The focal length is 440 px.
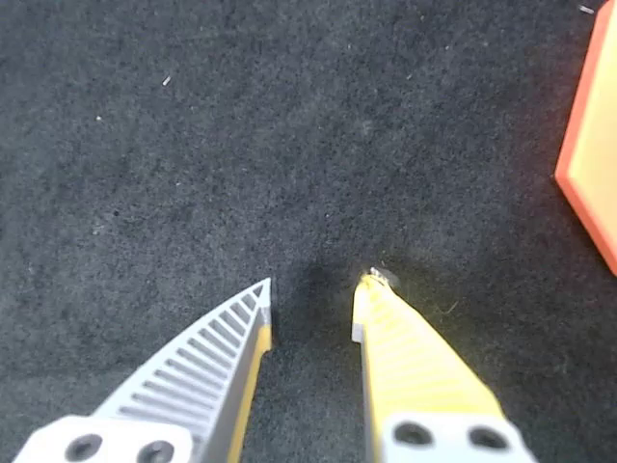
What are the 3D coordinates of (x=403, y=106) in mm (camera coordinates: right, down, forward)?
(30, -34, 126)

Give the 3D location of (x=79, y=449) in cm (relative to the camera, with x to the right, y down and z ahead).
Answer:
(-3.5, 3.6, 7.1)

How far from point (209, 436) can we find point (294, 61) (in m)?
0.100

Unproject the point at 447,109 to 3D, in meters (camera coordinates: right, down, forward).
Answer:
(0.043, -0.033, 0.126)

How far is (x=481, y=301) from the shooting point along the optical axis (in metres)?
0.129

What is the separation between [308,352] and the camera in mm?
135

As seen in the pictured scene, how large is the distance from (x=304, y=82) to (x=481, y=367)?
0.099 m

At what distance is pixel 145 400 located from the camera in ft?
0.271

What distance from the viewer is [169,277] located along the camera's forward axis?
0.450 feet

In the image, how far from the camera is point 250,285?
13.5 cm

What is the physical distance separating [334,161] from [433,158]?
0.094 ft

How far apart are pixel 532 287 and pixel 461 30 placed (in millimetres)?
76

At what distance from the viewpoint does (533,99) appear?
0.123 m

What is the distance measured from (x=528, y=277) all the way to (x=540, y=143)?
0.126ft

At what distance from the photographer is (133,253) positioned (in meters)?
0.137

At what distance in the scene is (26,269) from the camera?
0.462 feet

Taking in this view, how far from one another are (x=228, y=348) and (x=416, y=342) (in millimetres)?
42

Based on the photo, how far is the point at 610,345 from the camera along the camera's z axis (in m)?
0.127
